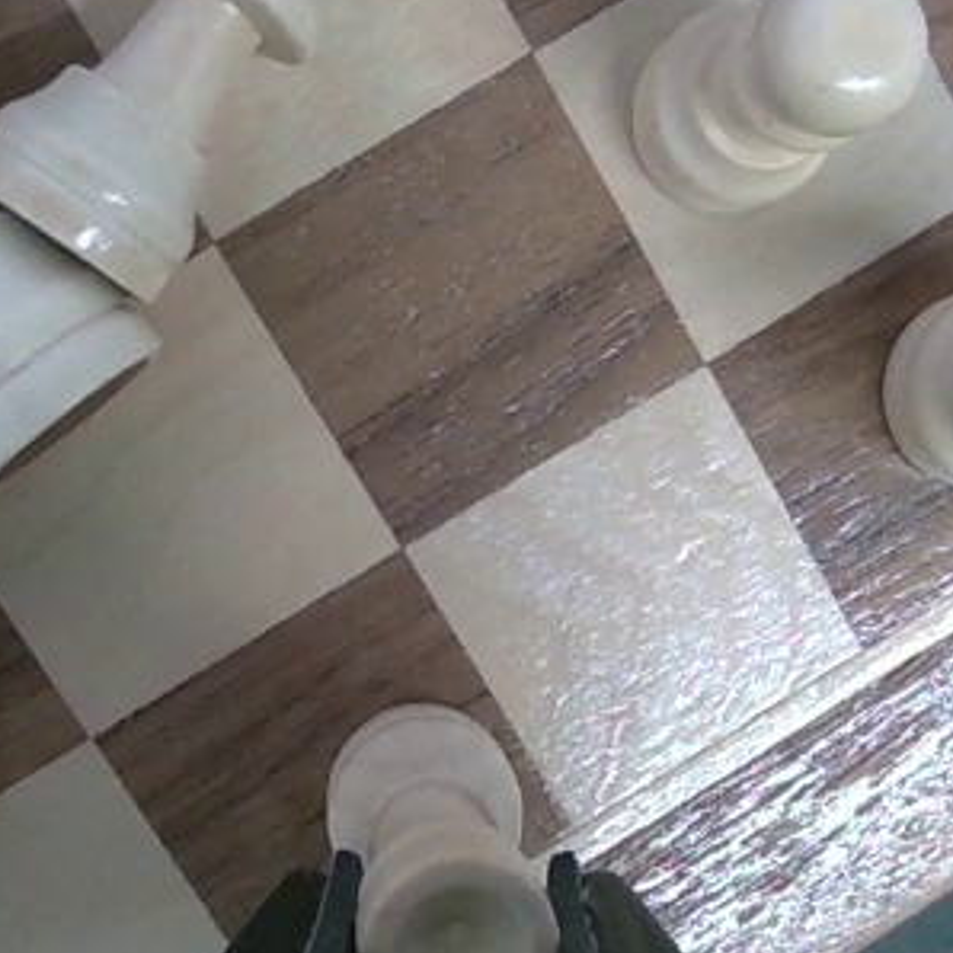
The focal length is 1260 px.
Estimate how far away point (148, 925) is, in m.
0.107
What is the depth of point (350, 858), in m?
0.093
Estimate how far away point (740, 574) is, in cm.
11.1
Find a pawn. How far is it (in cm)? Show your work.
Location: (426, 839)
Edge pixels: (359, 898), (527, 858)
Size in the image = sqrt((527 - 359)^2 + (898 - 858)^2) = 173 px
True size: about 1.1 cm
Distance = focal length * true size / size in the image = 1260 * 1.1 / 173 = 8.0 cm
